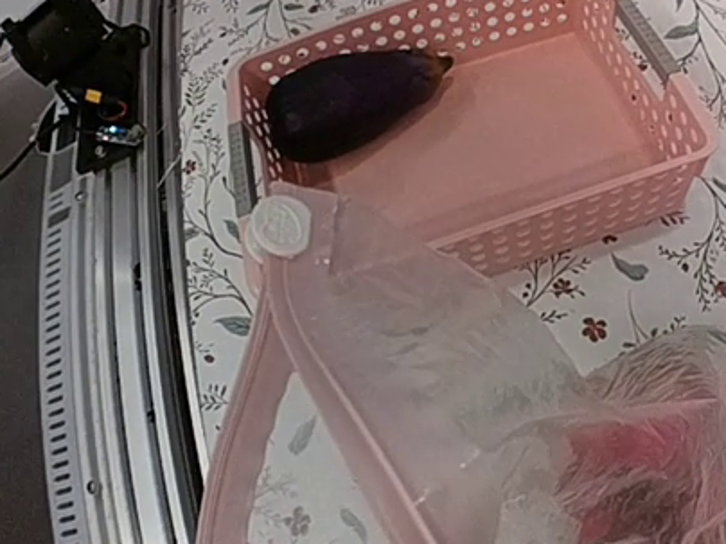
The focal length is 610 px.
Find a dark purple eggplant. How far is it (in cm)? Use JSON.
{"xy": [342, 101], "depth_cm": 42.0}
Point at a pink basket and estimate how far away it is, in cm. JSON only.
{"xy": [545, 149], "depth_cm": 44.4}
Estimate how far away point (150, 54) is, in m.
0.585
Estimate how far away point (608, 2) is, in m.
0.414
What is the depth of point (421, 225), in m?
0.435
